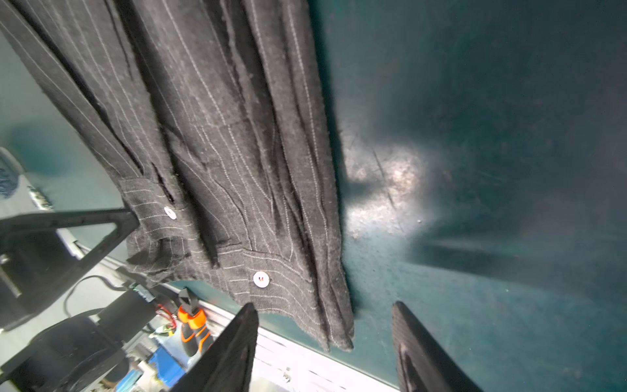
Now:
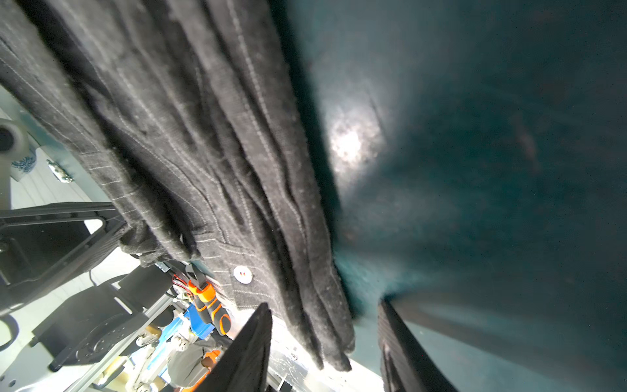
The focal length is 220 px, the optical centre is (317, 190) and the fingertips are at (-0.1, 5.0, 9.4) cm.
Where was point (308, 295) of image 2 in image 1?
[324, 282]
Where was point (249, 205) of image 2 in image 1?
[289, 214]
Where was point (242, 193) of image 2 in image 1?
[286, 205]
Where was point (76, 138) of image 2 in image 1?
[120, 165]
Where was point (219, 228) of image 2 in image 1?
[248, 238]
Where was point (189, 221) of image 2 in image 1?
[214, 236]
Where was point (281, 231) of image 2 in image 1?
[308, 232]
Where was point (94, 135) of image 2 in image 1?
[164, 164]
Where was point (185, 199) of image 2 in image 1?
[216, 217]
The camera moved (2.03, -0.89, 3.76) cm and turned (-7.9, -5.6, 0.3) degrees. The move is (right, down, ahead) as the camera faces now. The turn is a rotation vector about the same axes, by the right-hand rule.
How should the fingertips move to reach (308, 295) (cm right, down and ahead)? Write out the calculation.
Same point in image 1: (324, 282)
Lens distortion: small
Without the rotation = (324, 282) rotated by (7.9, 5.6, -0.3) degrees = (345, 249)
Shift in y = 249 - 295 = -46 px
Pixels from centre = 249 - 190 = 59 px
Depth = (focal length × move down - pixels from centre × move ahead) / shift = (220 × (-0.89) - 59 × 3.76) / (-46) = (-195.8 - 221.84) / (-46) = -417.64 / (-46) = 9.1 cm
Right of the camera ≈ -0.4 cm
Down from the camera ≈ 4.1 cm
Offset = (right, down, depth) - fingertips = (-0.4, 4.1, 9.1) - (-0.1, 5.0, 9.4) = (-0.3, -0.9, -0.3) cm
Between the fingers? maybe
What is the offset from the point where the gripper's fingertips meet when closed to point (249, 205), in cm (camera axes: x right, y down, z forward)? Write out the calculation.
Same point in image 1: (289, 214)
Lens distortion: small
Without the rotation = (289, 214) rotated by (7.9, 5.6, -0.3) degrees = (311, 184)
Shift in x = 311 - 249 = 62 px
Pixels from centre = 311 - 317 = -6 px
Depth = (focal length × move right - pixels from centre × move ahead) / shift = (220 × 2.03 - (-6) × 3.76) / 62 = (446.6 - (-22.56)) / 62 = 469.16 / 62 = 7.6 cm
Right of the camera = (x - centre x) × depth / focal length = (249 - 317) × 7.6 / 220 = -2.3 cm
Down from the camera = (y - centre y) × depth / focal length = (205 - 190) × 7.6 / 220 = 0.5 cm
Offset = (right, down, depth) - fingertips = (-2.3, 0.5, 7.6) - (-0.1, 5.0, 9.4) = (-2.2, -4.5, -1.8) cm
Between the fingers? no
